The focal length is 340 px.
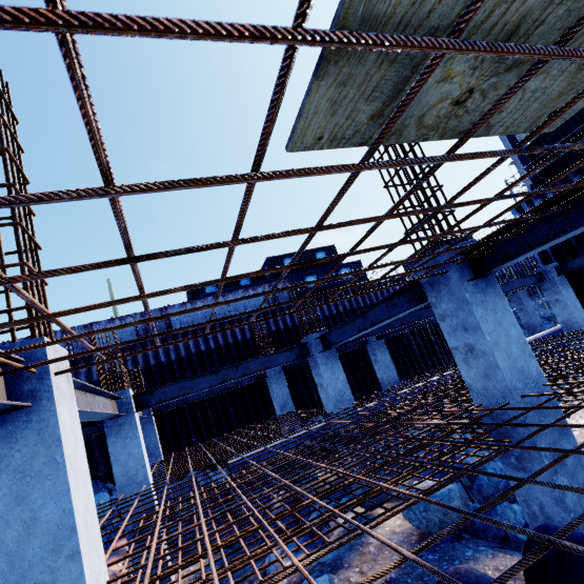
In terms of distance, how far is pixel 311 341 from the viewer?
880 cm

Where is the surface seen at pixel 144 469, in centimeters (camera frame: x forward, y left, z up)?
(670, 302, -365)

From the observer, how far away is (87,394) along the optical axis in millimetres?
4863

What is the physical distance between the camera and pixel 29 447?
2.41 meters

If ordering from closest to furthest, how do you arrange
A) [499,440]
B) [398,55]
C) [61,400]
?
1. [398,55]
2. [61,400]
3. [499,440]

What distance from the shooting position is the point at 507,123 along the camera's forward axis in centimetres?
175

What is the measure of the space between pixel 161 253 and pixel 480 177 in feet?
5.64

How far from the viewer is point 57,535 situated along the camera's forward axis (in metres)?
2.28

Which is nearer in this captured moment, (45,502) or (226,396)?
(45,502)

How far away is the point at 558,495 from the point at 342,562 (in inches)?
163

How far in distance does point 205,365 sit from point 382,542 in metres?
16.1

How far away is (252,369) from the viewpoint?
8341 millimetres

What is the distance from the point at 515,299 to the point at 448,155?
21.4m

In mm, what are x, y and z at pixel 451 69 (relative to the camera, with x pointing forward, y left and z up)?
(1255, -573, 795)

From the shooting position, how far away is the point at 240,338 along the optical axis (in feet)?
59.3

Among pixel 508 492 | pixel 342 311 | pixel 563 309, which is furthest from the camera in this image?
pixel 342 311

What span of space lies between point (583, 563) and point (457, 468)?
1.08 m

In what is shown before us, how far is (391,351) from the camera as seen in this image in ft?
68.0

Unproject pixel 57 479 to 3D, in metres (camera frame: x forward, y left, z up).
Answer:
(2.39, 1.73, -1.38)

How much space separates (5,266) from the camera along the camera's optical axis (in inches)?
111

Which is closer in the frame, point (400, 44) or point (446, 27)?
point (400, 44)

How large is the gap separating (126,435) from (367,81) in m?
7.69

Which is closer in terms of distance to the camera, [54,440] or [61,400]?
[54,440]
